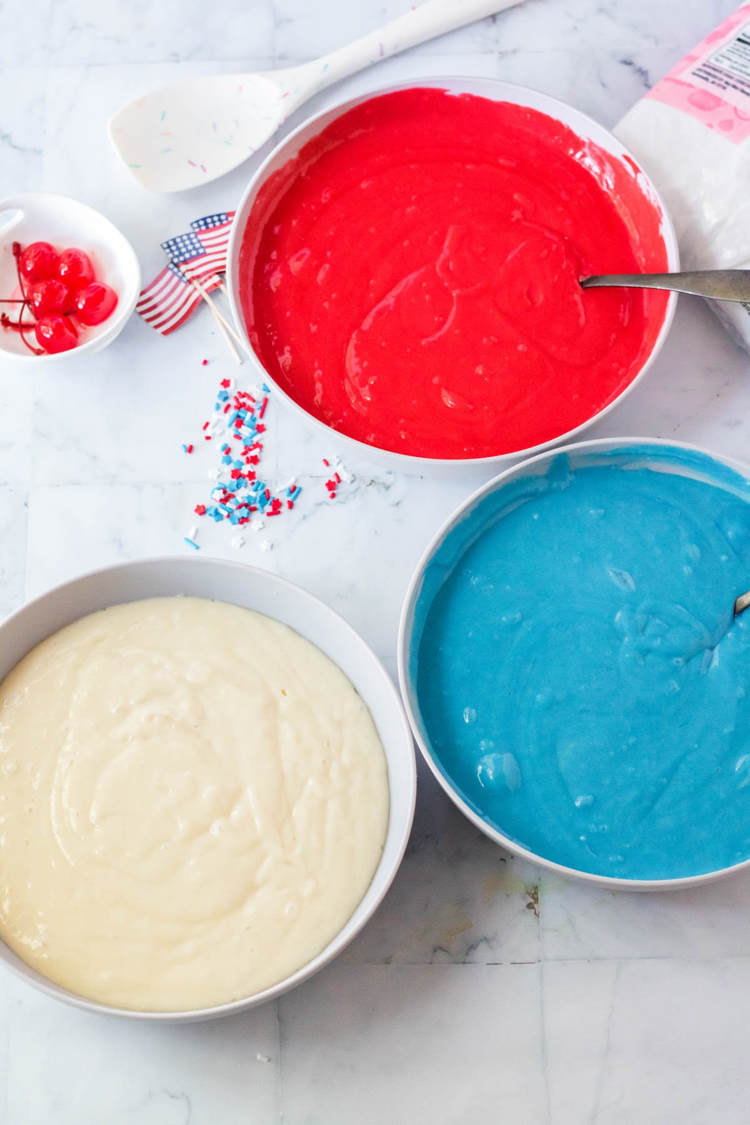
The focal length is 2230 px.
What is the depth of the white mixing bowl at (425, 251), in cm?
110.7
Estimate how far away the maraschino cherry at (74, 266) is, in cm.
112.4
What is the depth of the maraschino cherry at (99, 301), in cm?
112.0
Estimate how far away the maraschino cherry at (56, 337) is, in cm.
111.5
